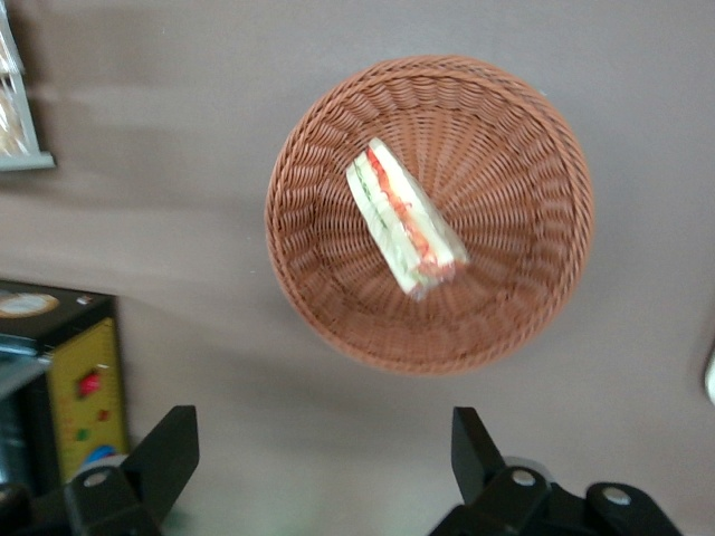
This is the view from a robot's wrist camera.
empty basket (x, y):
Not found
pixel of the sandwich:
(406,219)
pixel (26,479) depth (from camera):
44.8 cm
basket position in the image:
(526,134)
